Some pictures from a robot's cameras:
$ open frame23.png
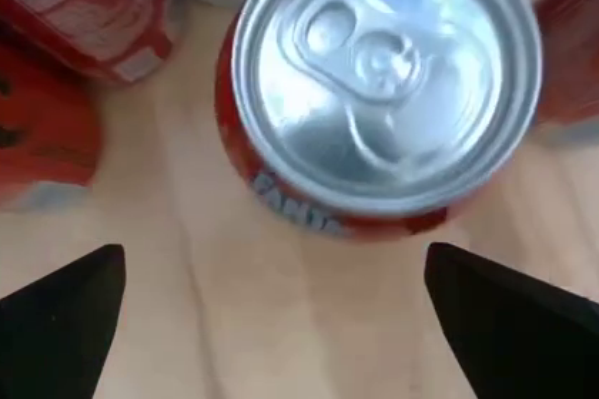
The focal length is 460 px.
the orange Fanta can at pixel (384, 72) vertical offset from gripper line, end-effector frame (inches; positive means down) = -1.7
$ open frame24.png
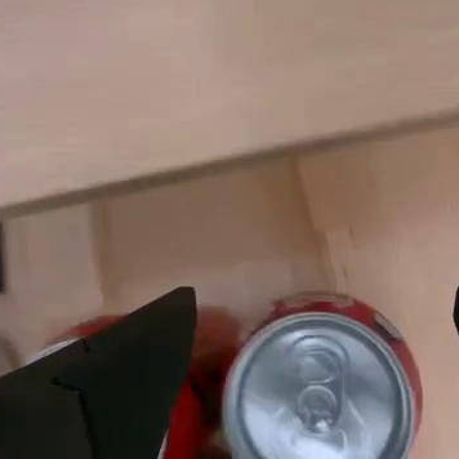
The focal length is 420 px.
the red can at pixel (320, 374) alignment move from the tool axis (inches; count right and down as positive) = +0.0, +1.2
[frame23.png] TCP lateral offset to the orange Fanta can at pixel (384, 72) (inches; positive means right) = +0.7
